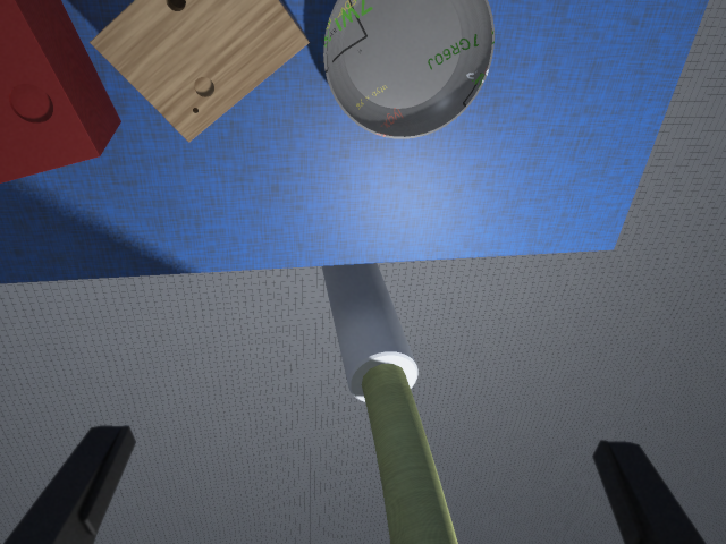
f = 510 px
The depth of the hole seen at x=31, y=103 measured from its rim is 3 millimetres.
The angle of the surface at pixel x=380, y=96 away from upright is 90 deg.
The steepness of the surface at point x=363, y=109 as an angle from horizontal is 45 deg.
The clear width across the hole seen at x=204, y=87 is 14 millimetres.
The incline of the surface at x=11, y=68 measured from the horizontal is 0 deg.
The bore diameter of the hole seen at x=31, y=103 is 26 millimetres.
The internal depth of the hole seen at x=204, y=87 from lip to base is 4 millimetres.
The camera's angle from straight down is 36 deg.
